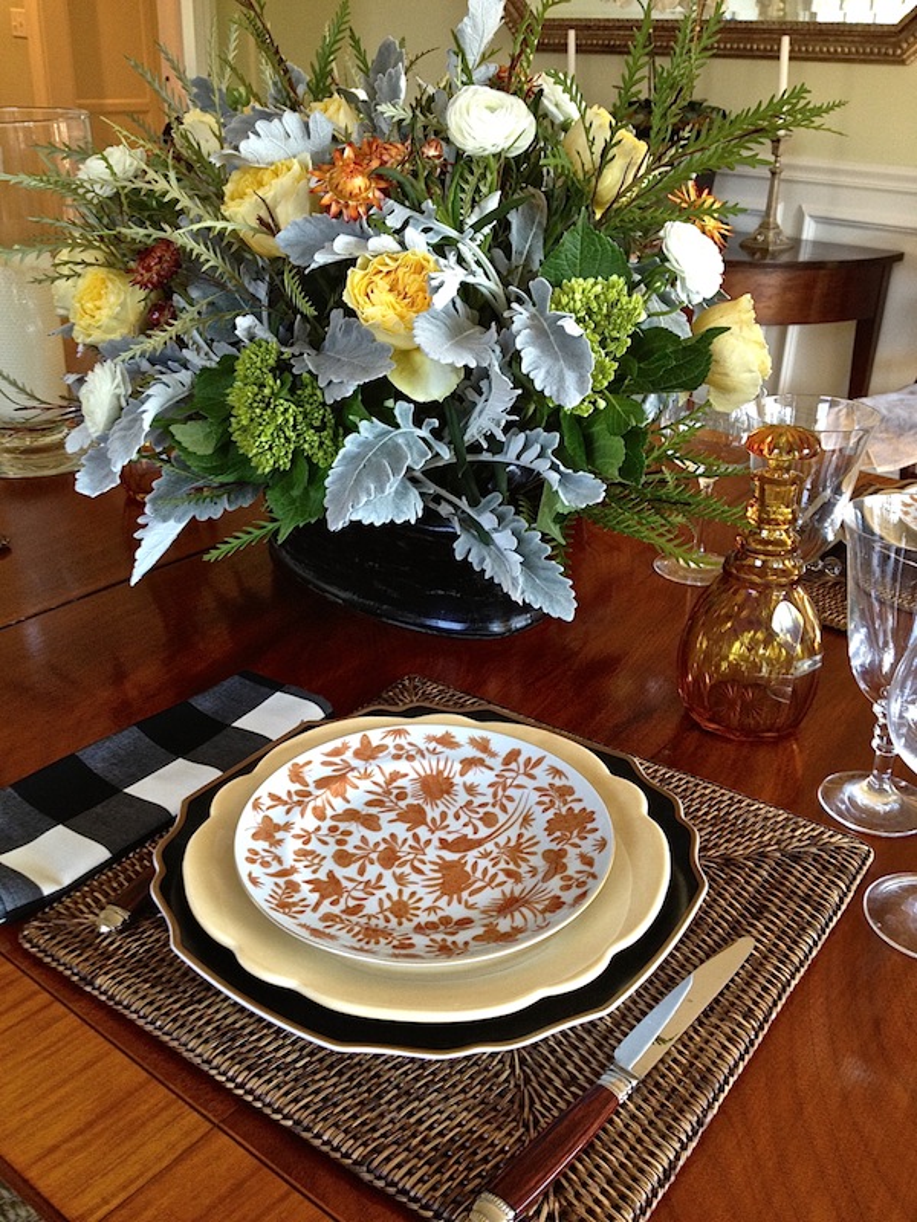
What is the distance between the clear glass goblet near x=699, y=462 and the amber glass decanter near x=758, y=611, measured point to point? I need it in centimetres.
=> 15 cm.
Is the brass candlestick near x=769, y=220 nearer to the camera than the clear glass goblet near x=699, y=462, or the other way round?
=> The clear glass goblet.
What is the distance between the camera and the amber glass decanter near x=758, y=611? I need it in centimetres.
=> 133 cm.
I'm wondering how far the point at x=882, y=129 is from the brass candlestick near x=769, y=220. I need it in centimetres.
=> 26 cm.
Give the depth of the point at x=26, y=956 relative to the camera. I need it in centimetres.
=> 112 cm.
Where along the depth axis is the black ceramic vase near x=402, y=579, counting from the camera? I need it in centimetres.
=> 148 cm.
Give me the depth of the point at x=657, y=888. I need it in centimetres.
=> 111 cm.
